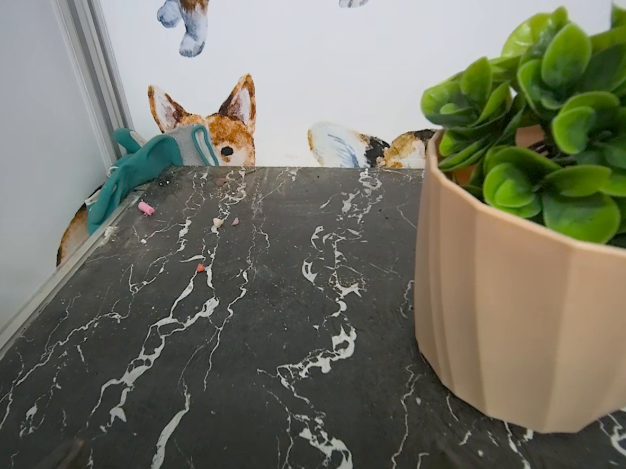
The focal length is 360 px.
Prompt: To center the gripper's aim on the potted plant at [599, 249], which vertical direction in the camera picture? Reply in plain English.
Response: Up, in the camera frame.

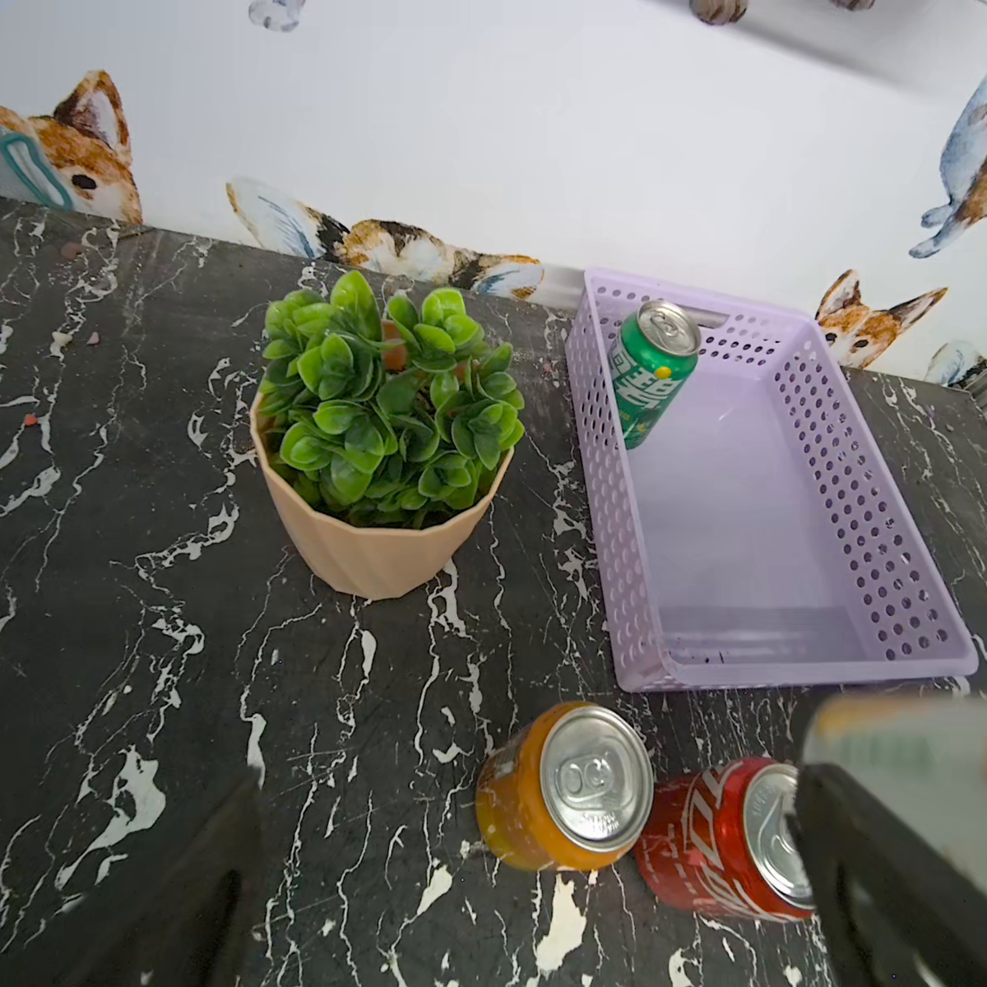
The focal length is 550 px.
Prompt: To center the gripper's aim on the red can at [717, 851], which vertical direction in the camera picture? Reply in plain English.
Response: Down, in the camera frame.

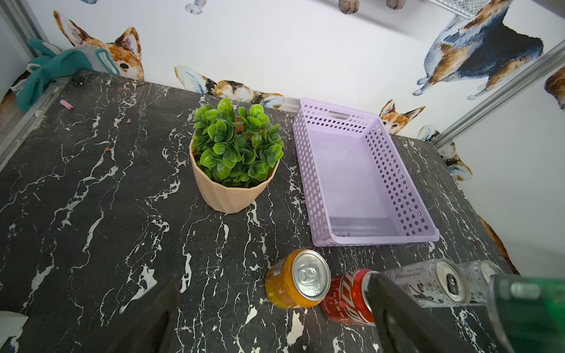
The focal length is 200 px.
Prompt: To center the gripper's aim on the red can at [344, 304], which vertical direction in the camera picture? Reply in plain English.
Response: Down, in the camera frame.

